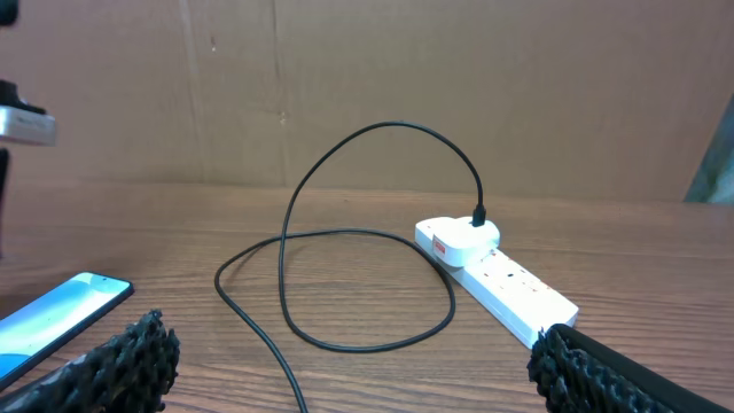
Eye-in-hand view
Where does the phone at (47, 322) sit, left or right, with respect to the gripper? left
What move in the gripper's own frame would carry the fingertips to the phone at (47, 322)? left 291 mm, then down 167 mm, then forward 188 mm
